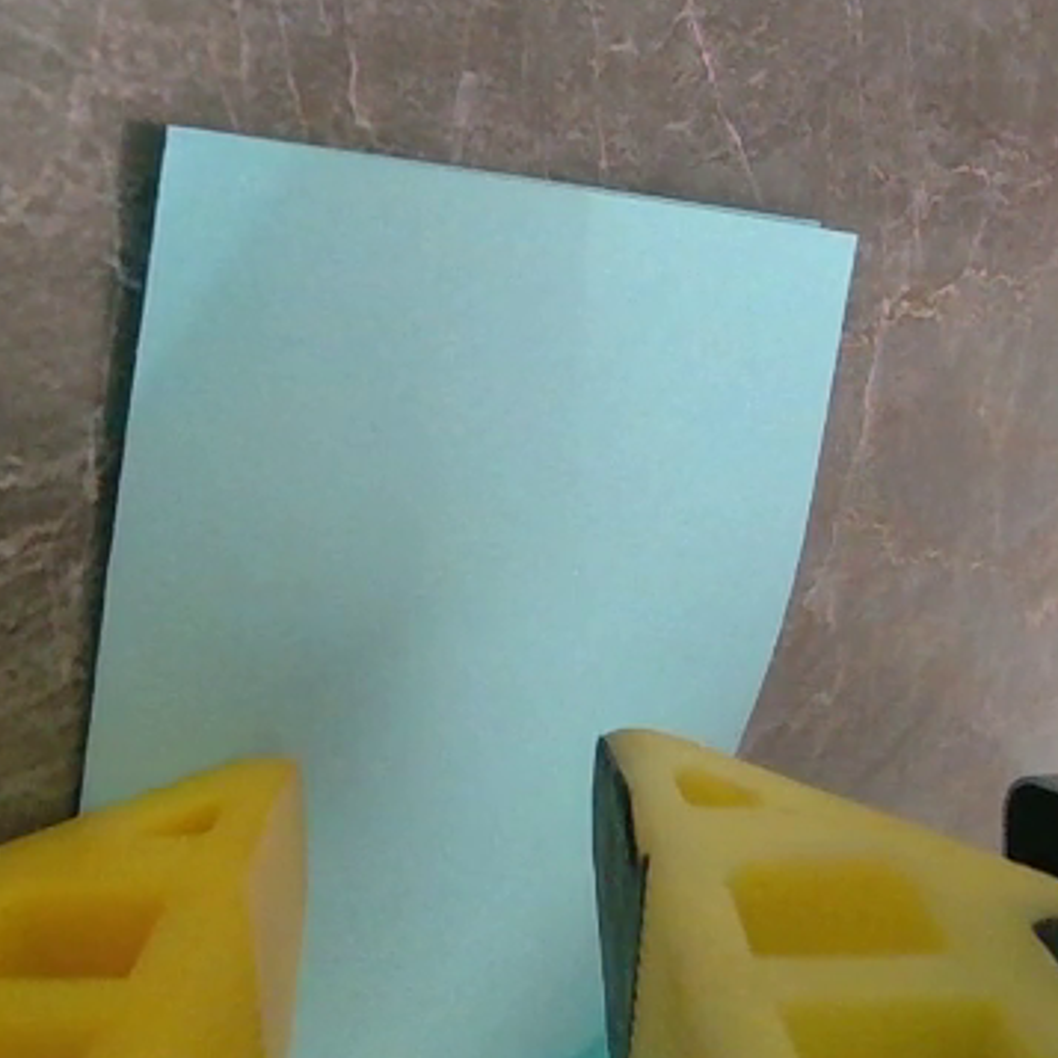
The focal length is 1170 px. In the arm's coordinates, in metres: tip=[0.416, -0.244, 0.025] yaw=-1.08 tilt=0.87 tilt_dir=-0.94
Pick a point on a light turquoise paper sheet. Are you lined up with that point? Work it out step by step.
Light turquoise paper sheet: at (472, 434)
Going straight down, the gripper lands at: (369, 742)
Offset right in the image: about 0.013 m
Offset up in the image: about 0.025 m
Image right, in the arm's axes = (cos(yaw), sin(yaw)) = (cos(-1.08), sin(-1.08)) = (0.471, -0.882)
Image up, in the arm's axes = (-sin(yaw), cos(yaw)) = (0.882, 0.471)
Move = offset right * image right + offset up * image up = 0.013 * (0.471, -0.882) + 0.025 * (0.882, 0.471) = (0.028, 0.000) m
Target = tip + move = (0.416, -0.244) + (0.028, 0.000) = (0.444, -0.244) m
Length of the move = sqrt(0.028^2 + 0.000^2) = 0.028 m
Lined up (within 0.02 m)? 0.028 >= 0.02, so no
